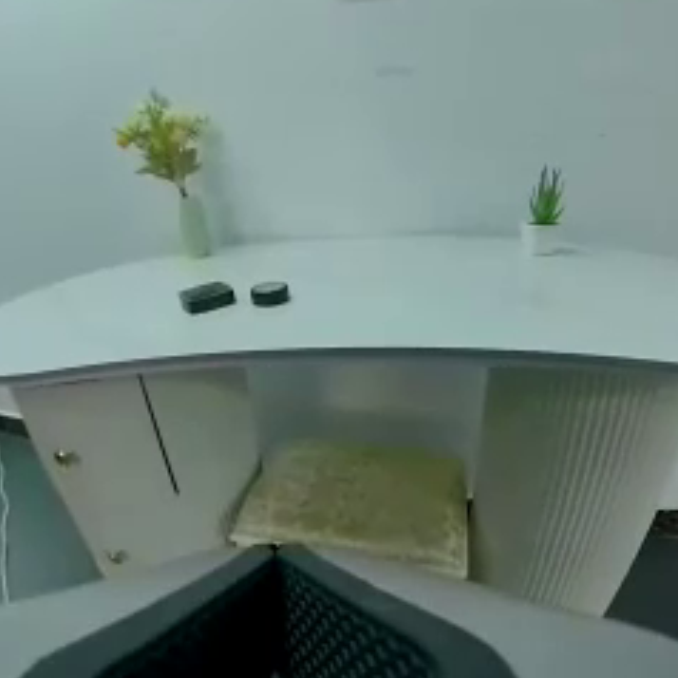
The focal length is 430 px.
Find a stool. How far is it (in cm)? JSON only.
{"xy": [360, 499], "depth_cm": 64.3}
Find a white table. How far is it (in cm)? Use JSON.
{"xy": [519, 326], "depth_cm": 42.3}
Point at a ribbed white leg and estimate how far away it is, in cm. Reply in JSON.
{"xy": [585, 468], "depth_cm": 44.1}
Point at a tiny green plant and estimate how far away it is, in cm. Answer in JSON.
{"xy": [545, 200], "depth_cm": 60.5}
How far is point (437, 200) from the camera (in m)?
0.81
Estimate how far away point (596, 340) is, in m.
0.37
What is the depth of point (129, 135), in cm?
81.9
